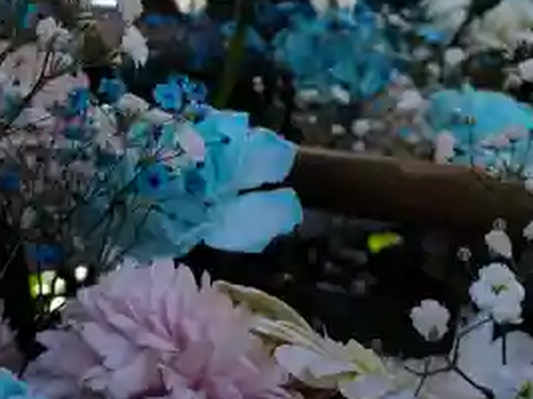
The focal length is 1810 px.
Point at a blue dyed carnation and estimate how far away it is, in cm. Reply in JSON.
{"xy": [203, 187], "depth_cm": 55.2}
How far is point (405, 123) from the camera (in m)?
0.745
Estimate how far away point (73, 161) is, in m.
0.553
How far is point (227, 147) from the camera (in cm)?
55.8
